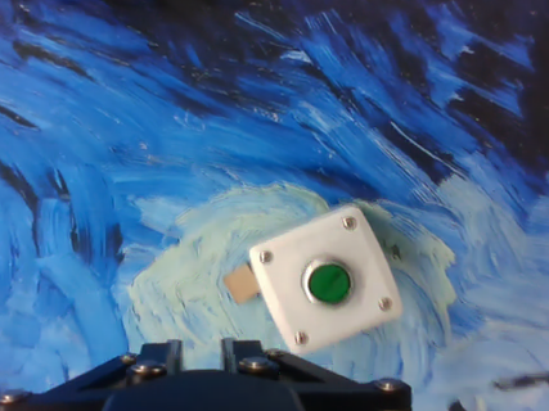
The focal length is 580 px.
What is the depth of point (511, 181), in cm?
39.3
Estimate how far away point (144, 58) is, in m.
0.40
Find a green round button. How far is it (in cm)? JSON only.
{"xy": [329, 280], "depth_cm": 31.4}
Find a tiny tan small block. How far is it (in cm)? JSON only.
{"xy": [241, 280], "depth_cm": 39.2}
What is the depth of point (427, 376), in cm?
39.1
